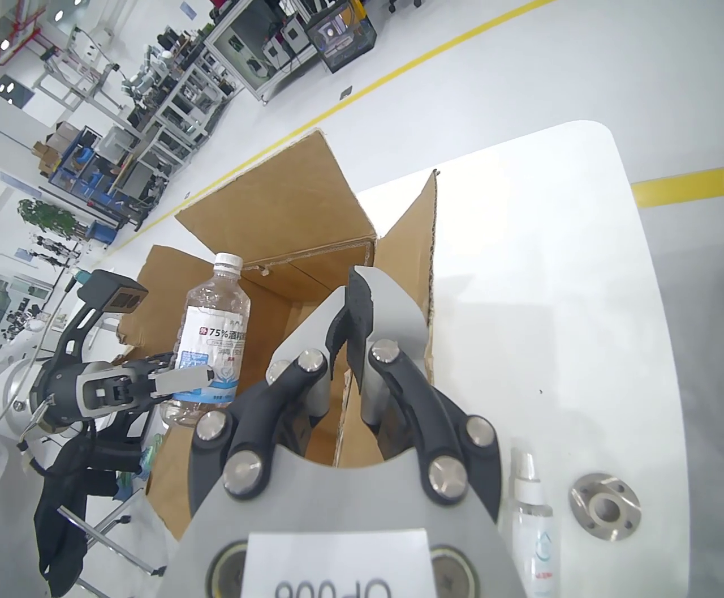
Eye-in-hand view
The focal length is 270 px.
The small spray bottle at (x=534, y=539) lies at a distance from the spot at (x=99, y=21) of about seven hundred twenty-six centimetres.
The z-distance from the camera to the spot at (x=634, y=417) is twenty-three centimetres.
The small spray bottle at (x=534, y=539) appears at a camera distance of twenty-three centimetres.
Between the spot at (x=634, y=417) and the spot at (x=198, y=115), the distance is five hundred seventy-five centimetres.
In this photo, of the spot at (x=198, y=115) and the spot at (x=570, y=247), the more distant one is the spot at (x=198, y=115).
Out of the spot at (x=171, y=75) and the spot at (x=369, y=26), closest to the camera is the spot at (x=369, y=26).
